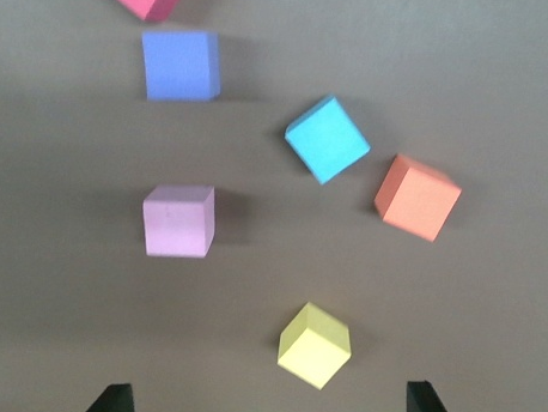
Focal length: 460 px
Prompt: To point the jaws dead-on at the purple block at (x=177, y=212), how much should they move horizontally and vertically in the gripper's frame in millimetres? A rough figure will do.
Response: 112 mm left and 32 mm up

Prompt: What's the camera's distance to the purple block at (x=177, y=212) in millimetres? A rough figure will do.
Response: 471 mm

